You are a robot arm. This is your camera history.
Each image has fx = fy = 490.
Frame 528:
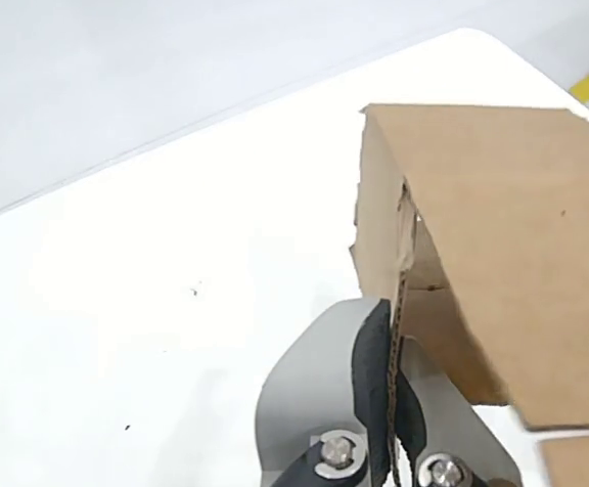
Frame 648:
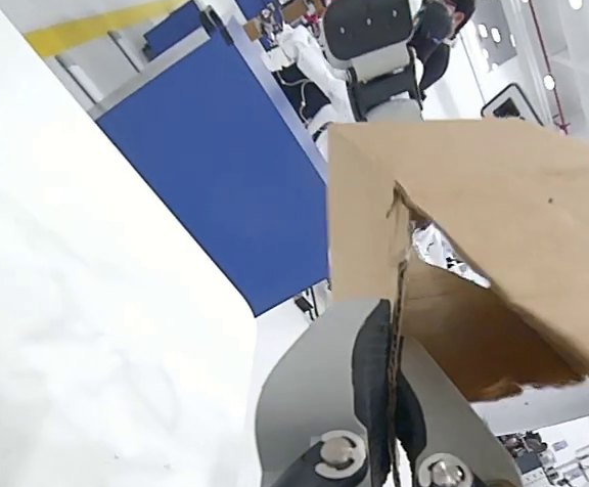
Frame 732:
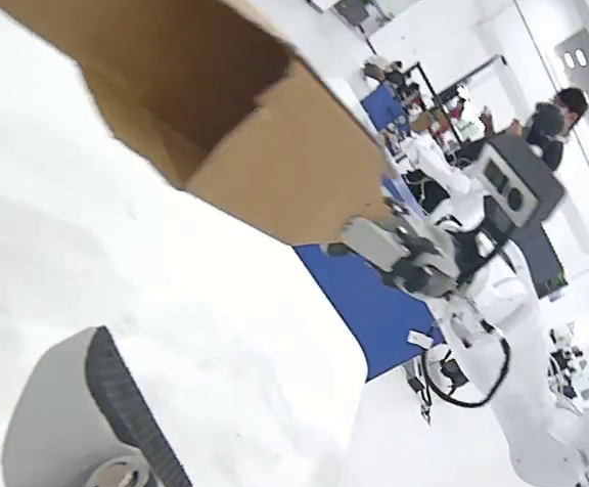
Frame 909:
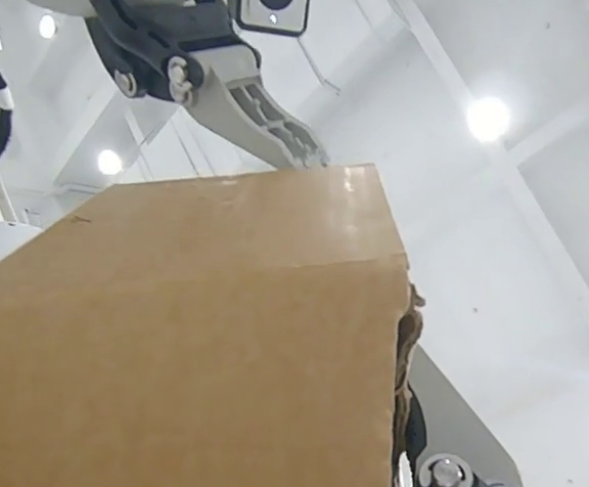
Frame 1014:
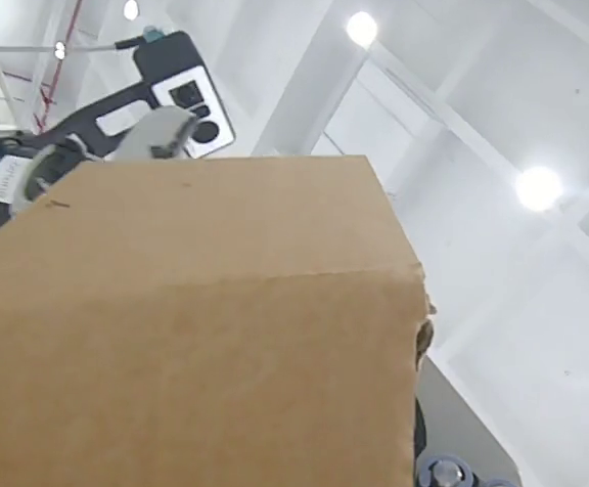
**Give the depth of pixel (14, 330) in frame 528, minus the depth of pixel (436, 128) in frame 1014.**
-542.0 cm.

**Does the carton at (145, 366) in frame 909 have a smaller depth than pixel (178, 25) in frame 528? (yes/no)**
Yes.

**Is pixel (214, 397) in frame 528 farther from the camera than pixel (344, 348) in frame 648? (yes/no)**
Yes.

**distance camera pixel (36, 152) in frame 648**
~55.2 cm.

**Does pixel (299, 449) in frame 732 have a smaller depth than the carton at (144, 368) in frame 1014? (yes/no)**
No.

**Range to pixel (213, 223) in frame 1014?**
~9.6 cm.

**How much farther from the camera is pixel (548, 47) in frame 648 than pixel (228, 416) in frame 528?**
633.9 cm.

